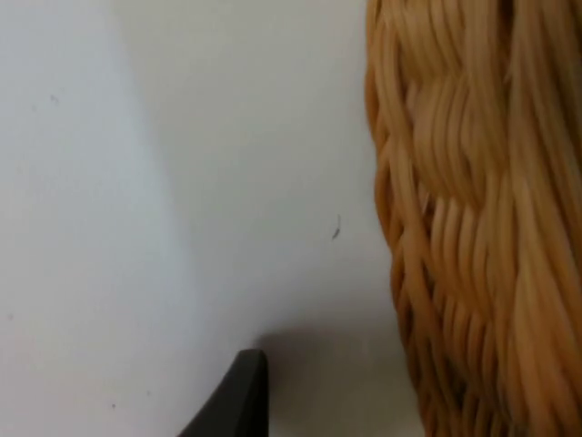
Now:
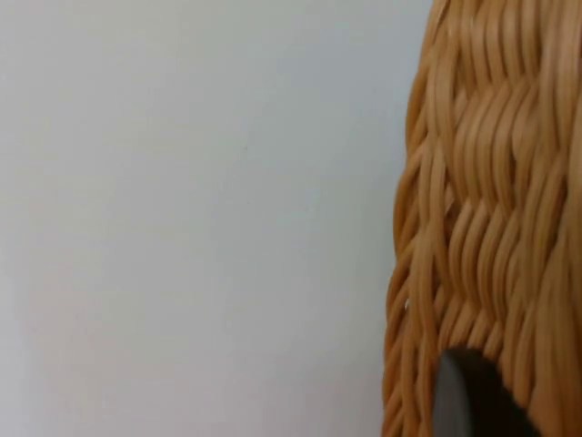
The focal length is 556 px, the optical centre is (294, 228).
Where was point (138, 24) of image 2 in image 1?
out of view
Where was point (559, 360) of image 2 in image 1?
on the gripper
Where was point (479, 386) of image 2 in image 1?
on the gripper
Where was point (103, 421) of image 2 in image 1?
out of view
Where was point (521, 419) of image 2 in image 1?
on the gripper
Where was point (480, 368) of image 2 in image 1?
on the gripper
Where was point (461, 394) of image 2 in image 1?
on the gripper
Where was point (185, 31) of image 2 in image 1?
out of view
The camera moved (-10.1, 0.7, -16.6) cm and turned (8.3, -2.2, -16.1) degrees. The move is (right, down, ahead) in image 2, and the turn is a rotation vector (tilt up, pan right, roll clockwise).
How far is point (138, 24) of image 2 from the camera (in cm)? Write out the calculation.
Match in image 1: out of view, so can't triangulate
Depth ≈ 19.8 cm
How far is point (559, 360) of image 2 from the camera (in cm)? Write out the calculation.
Match in image 1: it moves with the camera, so can't triangulate
Depth ≈ 11.2 cm
